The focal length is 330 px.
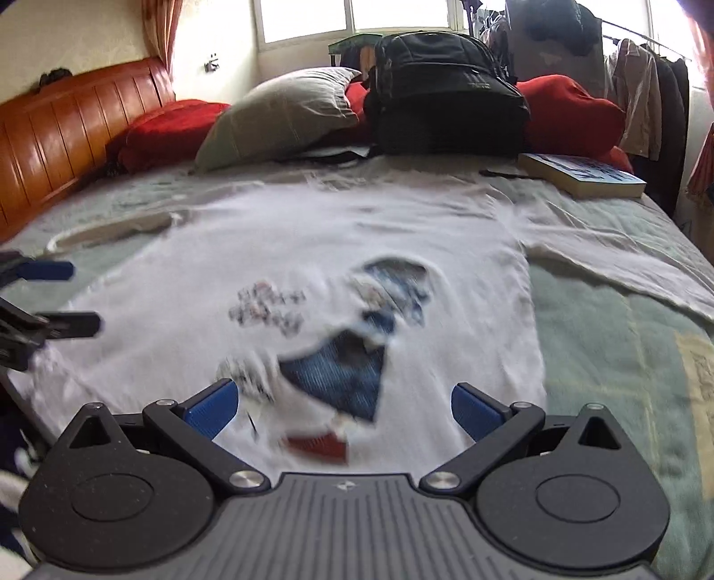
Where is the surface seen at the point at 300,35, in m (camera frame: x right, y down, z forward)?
(-0.351, -2.123, 1.953)

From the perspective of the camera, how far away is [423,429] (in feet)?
0.558

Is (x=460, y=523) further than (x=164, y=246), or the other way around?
(x=164, y=246)

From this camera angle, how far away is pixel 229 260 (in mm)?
328

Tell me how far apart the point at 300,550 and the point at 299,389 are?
0.528ft

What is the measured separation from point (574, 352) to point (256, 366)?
225mm

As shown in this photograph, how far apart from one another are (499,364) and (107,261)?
485 mm

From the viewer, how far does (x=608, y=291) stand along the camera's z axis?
24.3 cm

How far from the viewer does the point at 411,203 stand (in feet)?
1.292

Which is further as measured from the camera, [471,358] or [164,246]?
[164,246]

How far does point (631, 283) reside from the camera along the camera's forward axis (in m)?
0.246

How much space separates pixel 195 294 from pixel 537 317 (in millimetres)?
294

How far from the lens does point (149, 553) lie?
33 millimetres

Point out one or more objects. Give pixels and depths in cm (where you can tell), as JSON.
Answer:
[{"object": "T-shirt", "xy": [313, 232], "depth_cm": 35.5}, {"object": "wooden headboard", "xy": [67, 143]}]

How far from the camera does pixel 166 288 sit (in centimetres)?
30.0

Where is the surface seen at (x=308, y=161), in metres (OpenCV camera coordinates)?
(-0.077, -0.302, 0.647)

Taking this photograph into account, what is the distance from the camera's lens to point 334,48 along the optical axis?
1.625 metres

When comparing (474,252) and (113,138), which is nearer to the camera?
(474,252)
